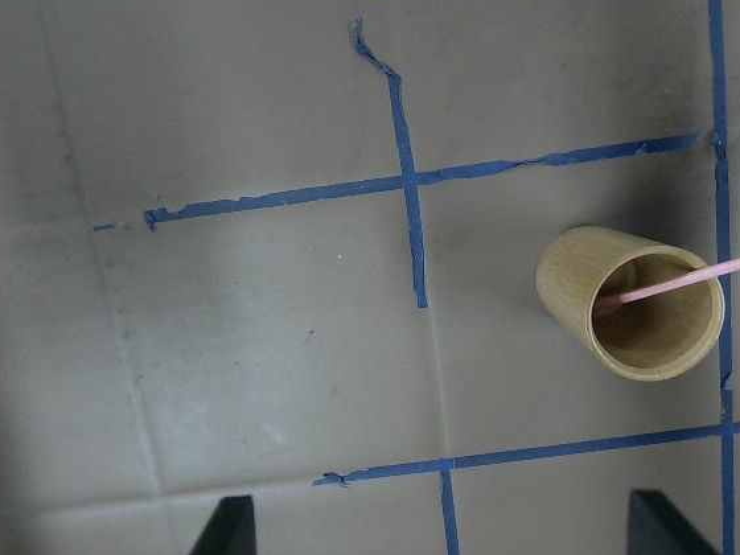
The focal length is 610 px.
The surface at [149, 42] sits 46 centimeters from the camera.
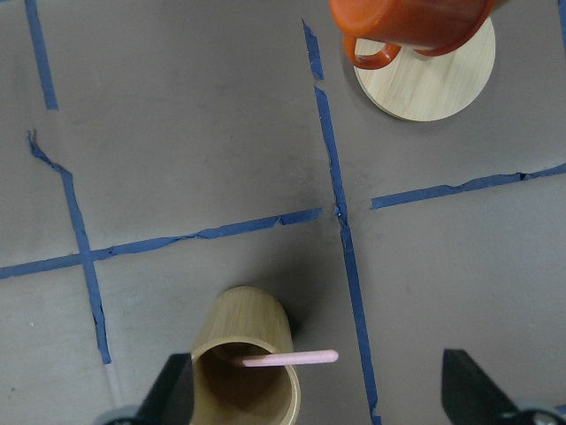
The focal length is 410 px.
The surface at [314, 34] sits 36 centimeters from the camera.
